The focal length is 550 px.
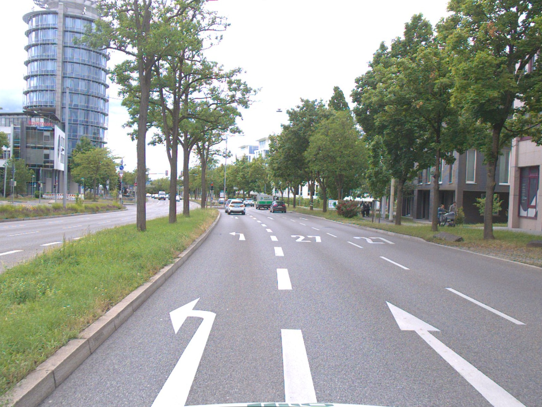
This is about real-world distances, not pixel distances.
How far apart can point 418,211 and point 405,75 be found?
1363 inches

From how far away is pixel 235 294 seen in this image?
8773 mm

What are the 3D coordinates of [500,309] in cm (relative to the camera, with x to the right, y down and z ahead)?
(332, 146, 797)

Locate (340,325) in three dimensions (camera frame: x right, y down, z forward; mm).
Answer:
(854, 1430, 6772)

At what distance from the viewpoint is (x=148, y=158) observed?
1913cm

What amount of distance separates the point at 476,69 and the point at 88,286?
15.4 meters

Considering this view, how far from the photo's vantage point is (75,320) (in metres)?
5.79

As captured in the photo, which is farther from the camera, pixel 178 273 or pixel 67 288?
pixel 178 273

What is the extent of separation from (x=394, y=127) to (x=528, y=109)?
10.1m

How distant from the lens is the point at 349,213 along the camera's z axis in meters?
47.5

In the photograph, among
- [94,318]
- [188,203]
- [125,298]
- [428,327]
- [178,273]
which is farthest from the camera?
[188,203]

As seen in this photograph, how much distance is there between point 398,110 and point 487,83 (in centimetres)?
839

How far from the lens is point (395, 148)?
1316 inches

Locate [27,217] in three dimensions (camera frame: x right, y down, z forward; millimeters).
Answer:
(-16771, 943, 37432)

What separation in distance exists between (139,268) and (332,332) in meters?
4.50

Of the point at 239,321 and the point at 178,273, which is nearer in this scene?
the point at 239,321

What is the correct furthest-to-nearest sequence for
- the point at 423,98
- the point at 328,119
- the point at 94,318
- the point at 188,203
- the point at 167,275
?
1. the point at 328,119
2. the point at 188,203
3. the point at 423,98
4. the point at 167,275
5. the point at 94,318

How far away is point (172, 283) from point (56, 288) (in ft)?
8.56

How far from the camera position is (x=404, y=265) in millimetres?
13589

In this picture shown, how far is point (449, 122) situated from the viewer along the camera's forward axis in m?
31.3

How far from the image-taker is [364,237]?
24.8 metres

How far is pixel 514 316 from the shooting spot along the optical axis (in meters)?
7.46

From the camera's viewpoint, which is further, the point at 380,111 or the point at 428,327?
the point at 380,111
